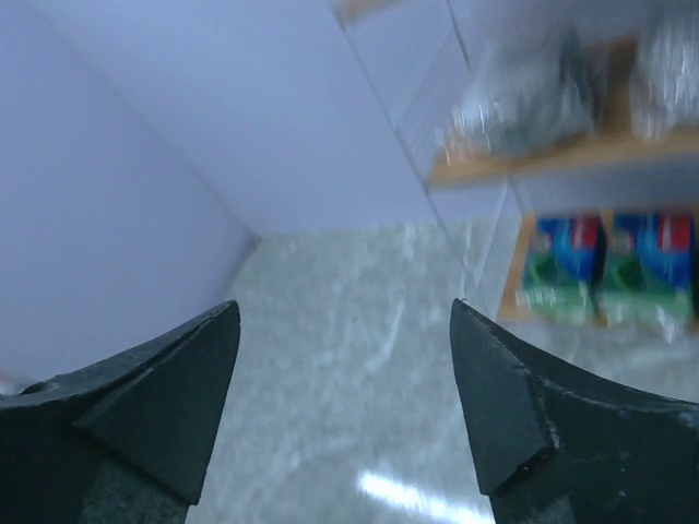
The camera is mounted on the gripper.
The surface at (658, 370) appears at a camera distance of 0.43 m.
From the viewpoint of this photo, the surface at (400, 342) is 0.62 m away.
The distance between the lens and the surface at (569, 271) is 0.47 m.
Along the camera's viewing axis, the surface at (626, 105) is 0.32 m out.
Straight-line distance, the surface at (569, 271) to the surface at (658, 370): 0.13 m.
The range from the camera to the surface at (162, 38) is 0.69 m.
